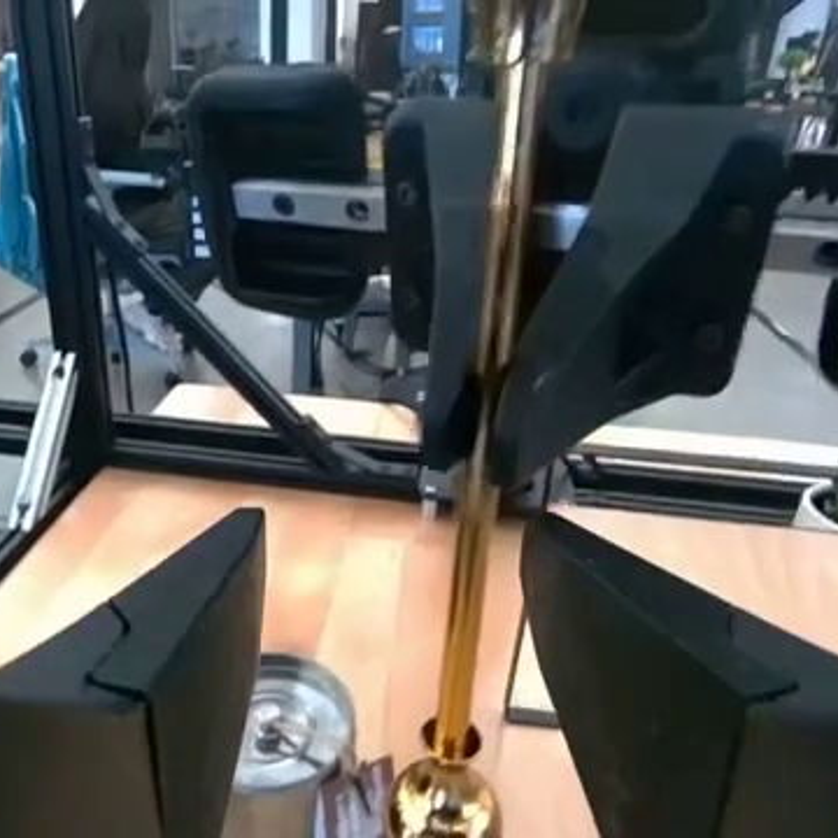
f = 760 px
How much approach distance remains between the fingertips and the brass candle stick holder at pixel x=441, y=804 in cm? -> roughly 1.3 cm
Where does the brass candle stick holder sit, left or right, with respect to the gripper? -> right
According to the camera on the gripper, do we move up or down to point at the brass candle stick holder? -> down
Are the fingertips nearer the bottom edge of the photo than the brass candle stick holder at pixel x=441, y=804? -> no
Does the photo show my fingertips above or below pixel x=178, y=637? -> above
